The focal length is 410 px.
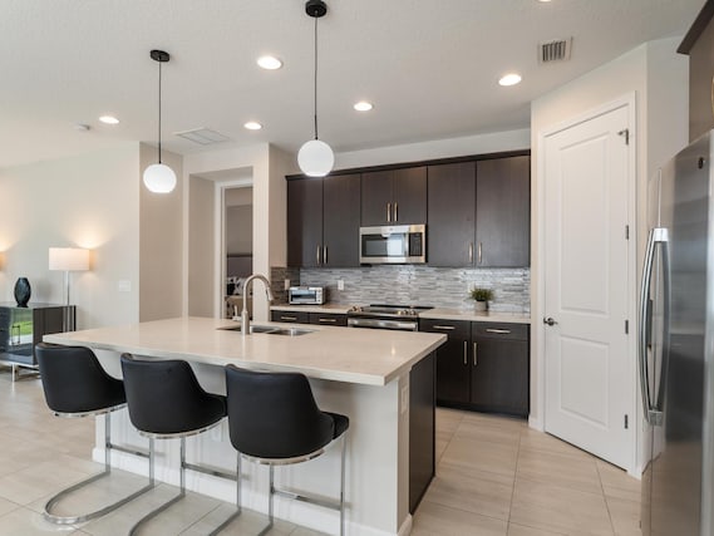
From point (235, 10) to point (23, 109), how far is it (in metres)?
2.70

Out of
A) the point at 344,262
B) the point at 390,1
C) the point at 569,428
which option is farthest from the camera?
the point at 344,262

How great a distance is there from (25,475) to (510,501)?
2988 mm

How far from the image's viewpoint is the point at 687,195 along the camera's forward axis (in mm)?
1364

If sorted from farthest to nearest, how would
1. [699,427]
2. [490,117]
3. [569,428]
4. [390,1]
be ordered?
[490,117] → [569,428] → [390,1] → [699,427]

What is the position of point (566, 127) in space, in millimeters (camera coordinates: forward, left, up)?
(3068, -1573, 1055)

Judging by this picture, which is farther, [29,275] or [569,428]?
[29,275]

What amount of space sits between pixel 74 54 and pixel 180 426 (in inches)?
97.0

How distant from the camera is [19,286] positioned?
509 centimetres

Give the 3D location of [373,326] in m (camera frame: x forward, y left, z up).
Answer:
(4.07, -0.16, -0.58)

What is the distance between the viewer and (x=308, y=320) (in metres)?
4.48

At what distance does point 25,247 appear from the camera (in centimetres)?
553

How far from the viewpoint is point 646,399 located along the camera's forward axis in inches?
64.4

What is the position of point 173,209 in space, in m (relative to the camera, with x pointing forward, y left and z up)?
(5.04, 2.24, 0.72)

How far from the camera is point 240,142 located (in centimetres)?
462

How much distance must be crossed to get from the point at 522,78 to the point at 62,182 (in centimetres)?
542

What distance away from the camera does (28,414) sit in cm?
373

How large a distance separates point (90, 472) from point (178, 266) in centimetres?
287

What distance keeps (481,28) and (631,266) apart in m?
1.74

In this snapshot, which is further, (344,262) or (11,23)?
(344,262)

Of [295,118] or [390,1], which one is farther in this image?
[295,118]

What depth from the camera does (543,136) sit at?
327 cm

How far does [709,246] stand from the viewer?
1.21 metres
